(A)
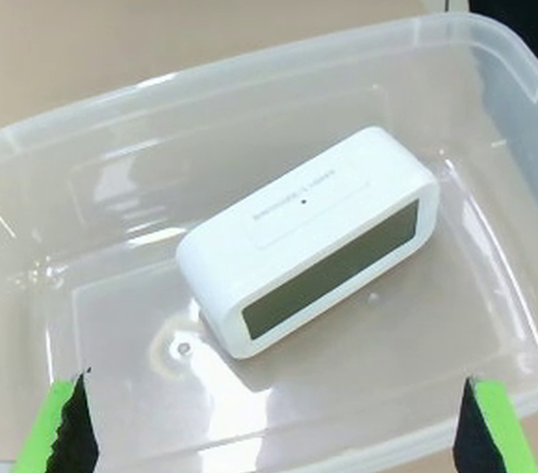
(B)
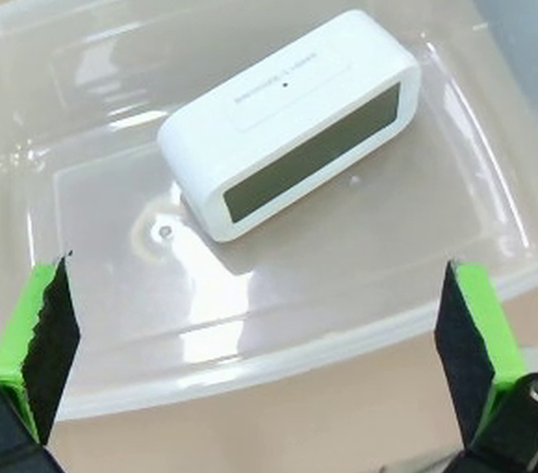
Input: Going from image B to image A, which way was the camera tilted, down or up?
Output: up
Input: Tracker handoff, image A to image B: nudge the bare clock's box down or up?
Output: up
